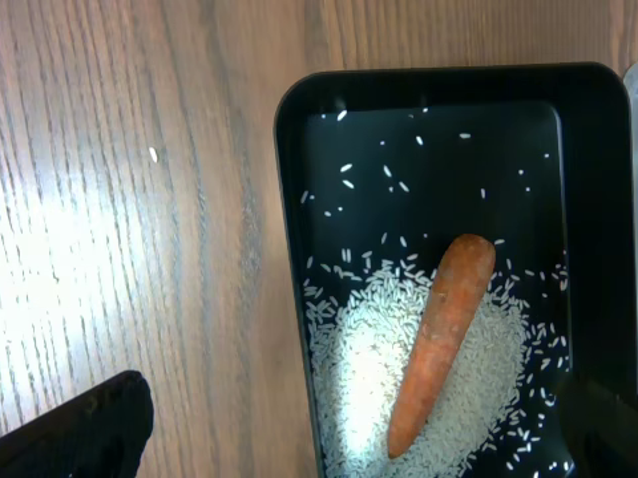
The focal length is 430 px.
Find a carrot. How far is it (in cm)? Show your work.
Position in the image: (467, 267)
Edge pixels: (416, 340), (455, 354)
Size in the image = √((455 - 416)² + (354 - 340)²) = 41 px
Actual size ≈ 2.1 cm
Distance = focal length · actual size / size in the image = 430 · 2.1 / 41 = 22.0 cm
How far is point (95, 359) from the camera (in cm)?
20.9
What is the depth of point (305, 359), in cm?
23.0
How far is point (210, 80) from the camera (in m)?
0.21
